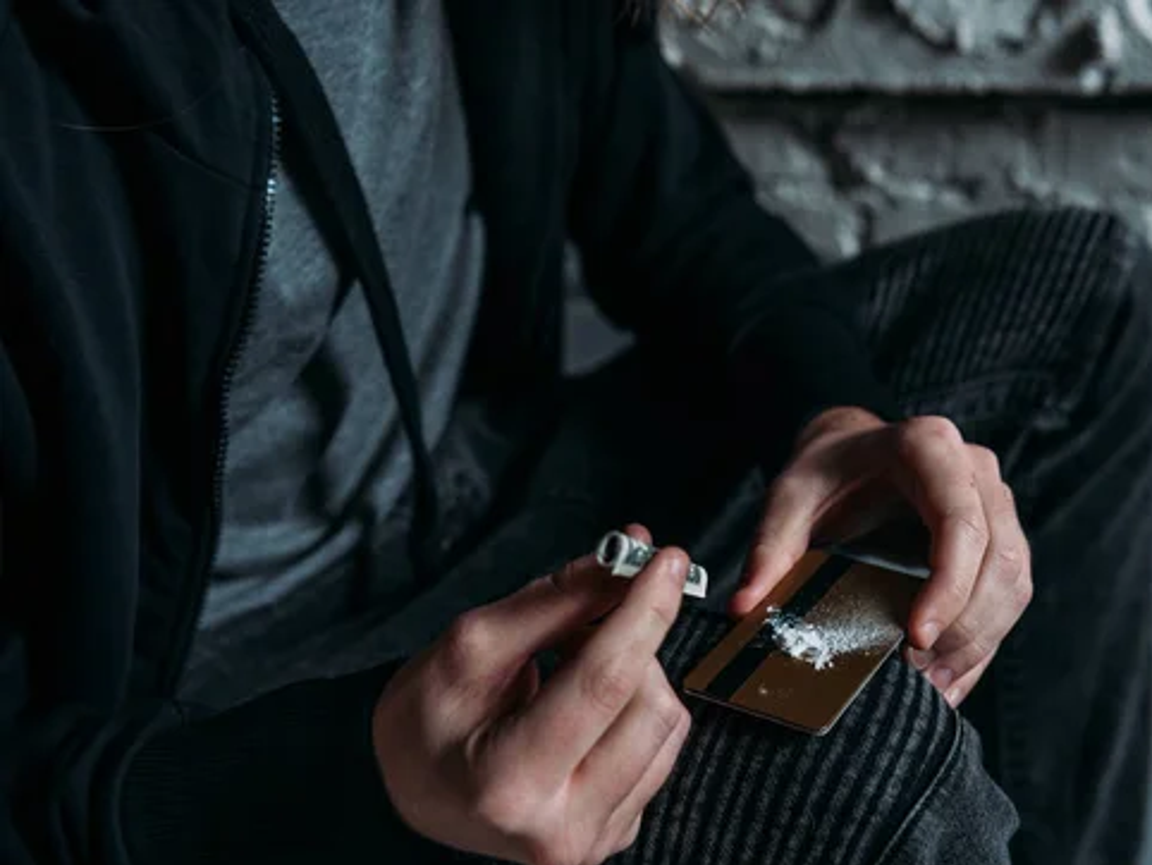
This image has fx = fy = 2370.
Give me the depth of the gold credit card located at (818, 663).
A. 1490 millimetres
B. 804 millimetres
B.
